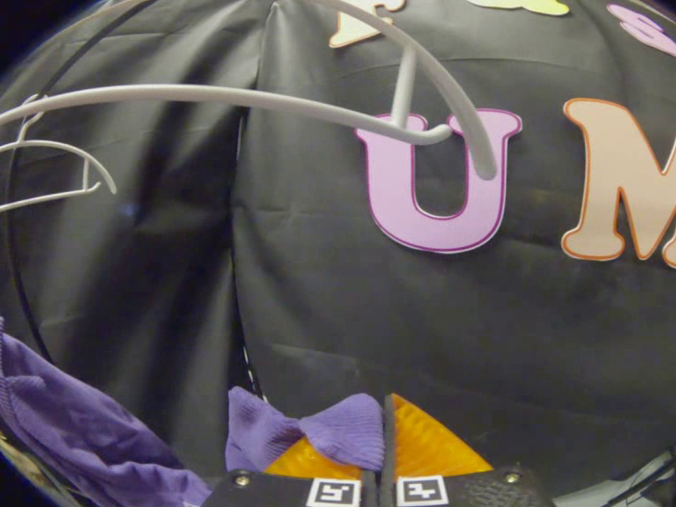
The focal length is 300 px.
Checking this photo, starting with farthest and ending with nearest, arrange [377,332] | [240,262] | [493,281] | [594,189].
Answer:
[240,262]
[377,332]
[493,281]
[594,189]

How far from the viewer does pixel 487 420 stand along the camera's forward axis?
0.462 metres

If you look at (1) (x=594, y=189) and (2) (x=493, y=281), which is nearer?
(1) (x=594, y=189)

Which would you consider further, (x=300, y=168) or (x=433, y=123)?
(x=300, y=168)

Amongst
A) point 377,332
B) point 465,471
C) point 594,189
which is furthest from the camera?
point 377,332

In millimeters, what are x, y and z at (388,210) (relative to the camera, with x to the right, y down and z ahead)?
(96, -94, 546)

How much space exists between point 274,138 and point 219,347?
0.612m

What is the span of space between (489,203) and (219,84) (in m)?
0.702

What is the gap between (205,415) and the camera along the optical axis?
0.623 metres

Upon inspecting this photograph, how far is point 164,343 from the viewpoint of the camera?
575 mm

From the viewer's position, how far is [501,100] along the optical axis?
1.235ft

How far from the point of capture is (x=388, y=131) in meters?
0.110

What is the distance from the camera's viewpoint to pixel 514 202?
1.334ft

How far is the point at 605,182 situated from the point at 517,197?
0.523ft

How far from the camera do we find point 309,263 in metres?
0.651

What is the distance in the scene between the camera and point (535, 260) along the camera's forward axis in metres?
0.401

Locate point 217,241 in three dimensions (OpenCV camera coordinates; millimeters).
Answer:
(-311, -41, 704)

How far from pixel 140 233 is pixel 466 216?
0.635 meters

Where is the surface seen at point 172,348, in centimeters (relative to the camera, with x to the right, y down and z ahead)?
(-41.2, 24.5, 59.1)

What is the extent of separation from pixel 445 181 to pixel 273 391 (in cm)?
76.0

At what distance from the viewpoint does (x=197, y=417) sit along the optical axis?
60.7 centimetres

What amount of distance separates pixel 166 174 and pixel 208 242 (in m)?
0.221

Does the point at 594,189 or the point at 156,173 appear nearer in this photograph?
the point at 594,189
